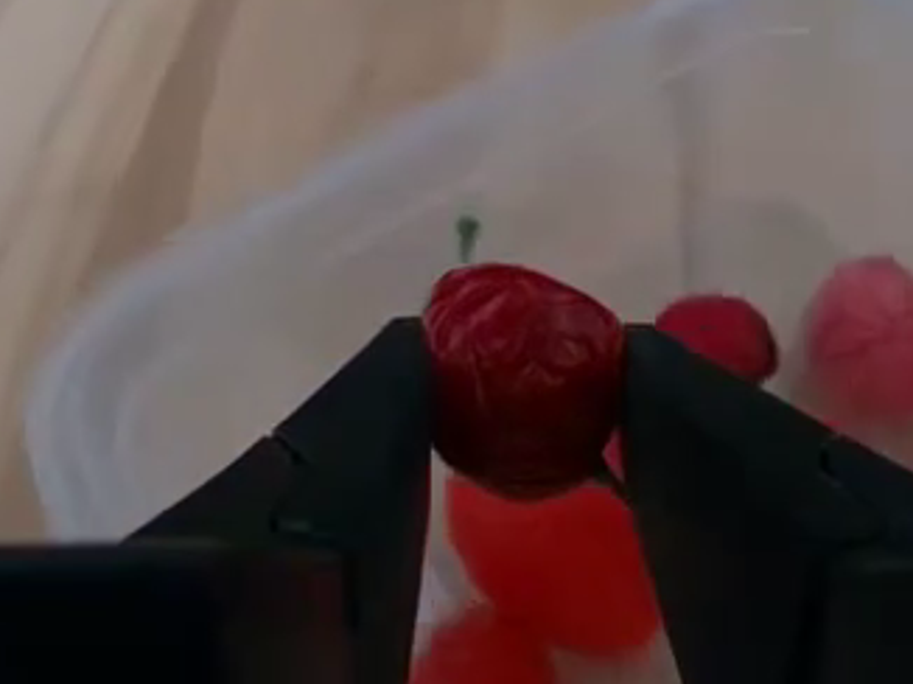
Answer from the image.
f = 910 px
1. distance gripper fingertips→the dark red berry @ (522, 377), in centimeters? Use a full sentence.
Distance from the claw tips to the dark red berry @ (522, 377) is estimated at 1.5 centimetres.
